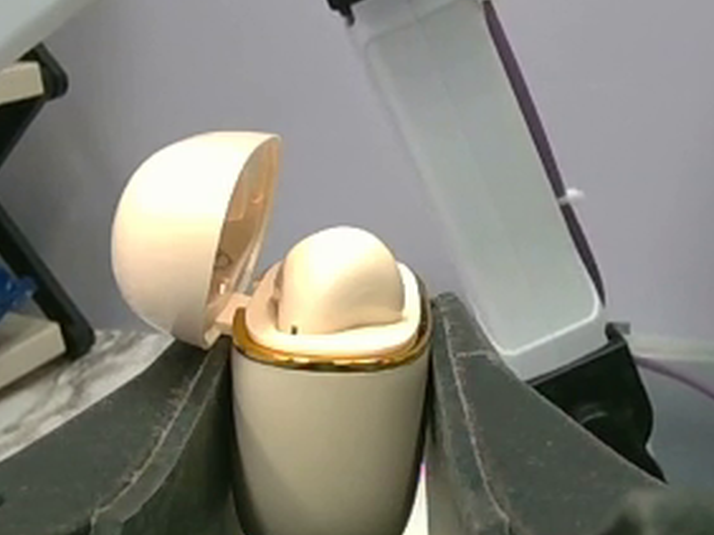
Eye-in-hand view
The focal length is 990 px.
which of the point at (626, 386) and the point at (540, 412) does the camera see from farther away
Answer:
point at (626, 386)
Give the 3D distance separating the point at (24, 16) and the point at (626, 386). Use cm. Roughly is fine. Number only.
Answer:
31
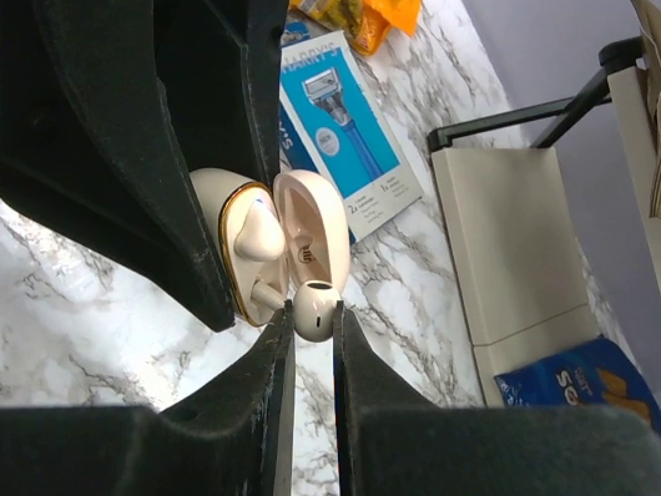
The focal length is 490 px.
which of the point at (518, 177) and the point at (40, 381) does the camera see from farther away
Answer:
point at (518, 177)
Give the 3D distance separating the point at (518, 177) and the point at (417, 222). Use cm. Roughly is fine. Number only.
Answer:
18
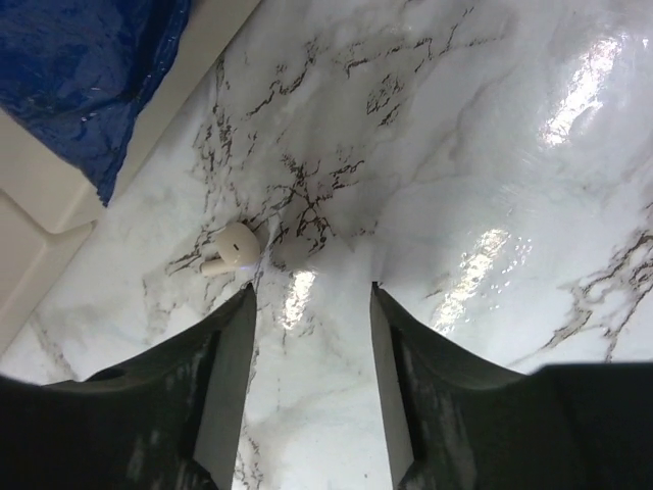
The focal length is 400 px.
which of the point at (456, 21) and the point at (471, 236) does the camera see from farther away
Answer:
point at (471, 236)
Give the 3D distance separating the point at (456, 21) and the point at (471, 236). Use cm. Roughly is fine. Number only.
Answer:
7
